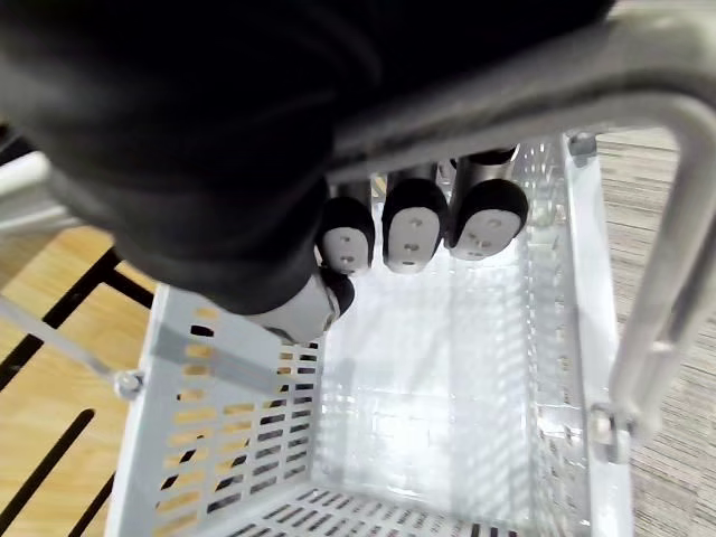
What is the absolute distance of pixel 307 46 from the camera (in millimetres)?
47

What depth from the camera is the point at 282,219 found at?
6.4 centimetres

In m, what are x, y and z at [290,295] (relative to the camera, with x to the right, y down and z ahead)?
(-0.015, 0.004, 0.086)

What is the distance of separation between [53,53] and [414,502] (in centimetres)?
37.1

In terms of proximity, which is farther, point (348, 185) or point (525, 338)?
point (525, 338)

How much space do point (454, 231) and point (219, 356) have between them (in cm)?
21.2

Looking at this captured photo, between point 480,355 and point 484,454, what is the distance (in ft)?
0.29

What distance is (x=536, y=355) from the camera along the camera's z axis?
12.25 inches

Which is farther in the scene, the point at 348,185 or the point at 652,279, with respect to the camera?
the point at 348,185

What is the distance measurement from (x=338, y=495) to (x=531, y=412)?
198mm

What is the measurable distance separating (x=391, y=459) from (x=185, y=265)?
12.99 inches

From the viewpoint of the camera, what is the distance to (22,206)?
79 mm

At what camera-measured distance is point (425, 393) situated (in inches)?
13.44

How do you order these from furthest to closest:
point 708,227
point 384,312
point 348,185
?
point 384,312, point 348,185, point 708,227

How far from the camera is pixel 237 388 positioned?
27.2 centimetres

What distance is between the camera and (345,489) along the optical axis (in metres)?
0.34

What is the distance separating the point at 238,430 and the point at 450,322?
223 millimetres

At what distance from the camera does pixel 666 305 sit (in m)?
0.07

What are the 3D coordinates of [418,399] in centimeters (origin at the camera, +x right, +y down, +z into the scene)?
(7.1, 12.0, 34.2)

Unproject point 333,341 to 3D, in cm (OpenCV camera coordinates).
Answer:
(-1.7, 6.7, 37.8)

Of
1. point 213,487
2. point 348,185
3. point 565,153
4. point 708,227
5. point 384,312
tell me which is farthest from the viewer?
point 384,312

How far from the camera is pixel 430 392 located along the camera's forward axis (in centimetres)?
34.1

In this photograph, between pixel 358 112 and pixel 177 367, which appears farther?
pixel 177 367
